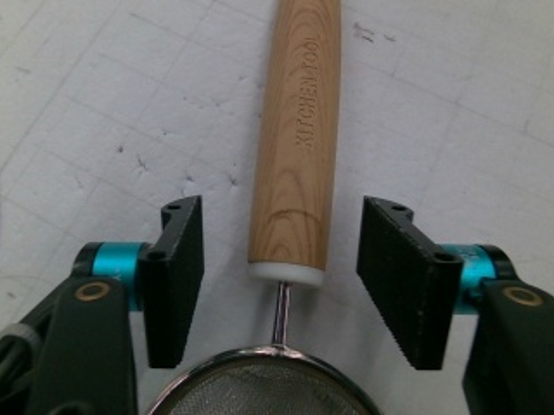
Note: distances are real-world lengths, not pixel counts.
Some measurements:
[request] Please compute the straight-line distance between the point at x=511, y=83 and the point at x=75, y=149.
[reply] about 153 mm
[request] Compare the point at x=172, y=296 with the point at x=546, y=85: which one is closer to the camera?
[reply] the point at x=172, y=296
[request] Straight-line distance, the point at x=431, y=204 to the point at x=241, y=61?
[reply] about 81 mm
